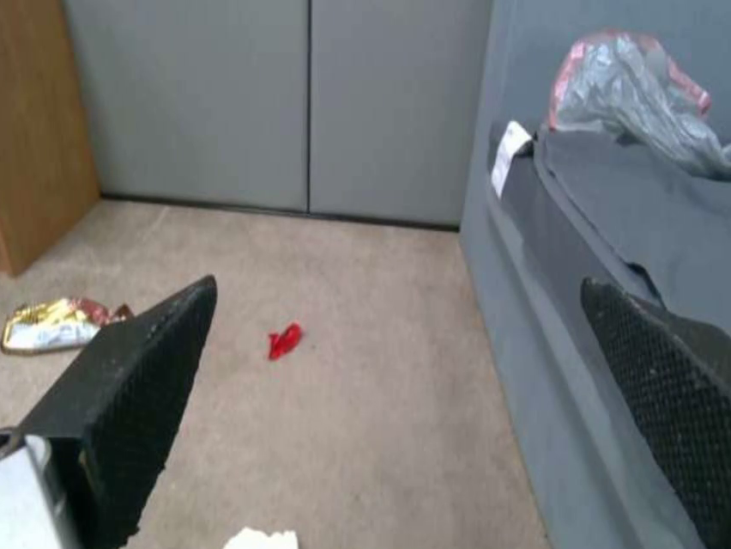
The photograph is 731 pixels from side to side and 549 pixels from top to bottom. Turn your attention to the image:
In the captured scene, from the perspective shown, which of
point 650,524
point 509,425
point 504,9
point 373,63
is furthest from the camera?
point 373,63

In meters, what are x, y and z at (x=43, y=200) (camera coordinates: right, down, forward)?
(-0.703, -0.121, 0.900)

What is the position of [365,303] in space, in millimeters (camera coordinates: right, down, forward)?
(0, 48, 921)

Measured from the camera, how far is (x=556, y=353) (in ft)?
1.65

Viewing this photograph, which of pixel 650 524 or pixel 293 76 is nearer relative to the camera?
pixel 650 524

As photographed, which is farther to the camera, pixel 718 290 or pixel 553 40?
pixel 553 40

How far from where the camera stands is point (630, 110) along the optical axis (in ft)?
2.10

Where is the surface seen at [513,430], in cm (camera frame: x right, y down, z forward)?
(23.0, 18.2, 64.9)

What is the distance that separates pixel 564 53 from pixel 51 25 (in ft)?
3.55

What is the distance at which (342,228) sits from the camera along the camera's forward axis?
3.783 feet

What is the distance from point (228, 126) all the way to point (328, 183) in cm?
28.4

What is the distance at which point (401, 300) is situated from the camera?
3.080 ft

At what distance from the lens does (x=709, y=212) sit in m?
0.49

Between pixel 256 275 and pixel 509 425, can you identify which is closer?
pixel 509 425

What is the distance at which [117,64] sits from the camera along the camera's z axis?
3.408 ft

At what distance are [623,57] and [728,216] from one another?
26.1cm

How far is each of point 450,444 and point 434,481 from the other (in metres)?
0.07

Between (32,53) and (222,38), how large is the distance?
38.5 centimetres

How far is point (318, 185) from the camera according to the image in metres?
1.17

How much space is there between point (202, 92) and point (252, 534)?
33.41 inches

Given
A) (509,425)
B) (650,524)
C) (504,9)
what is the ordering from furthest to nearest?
(504,9) → (509,425) → (650,524)

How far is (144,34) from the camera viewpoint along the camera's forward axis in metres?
1.01

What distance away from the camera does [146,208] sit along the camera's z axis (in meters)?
1.12
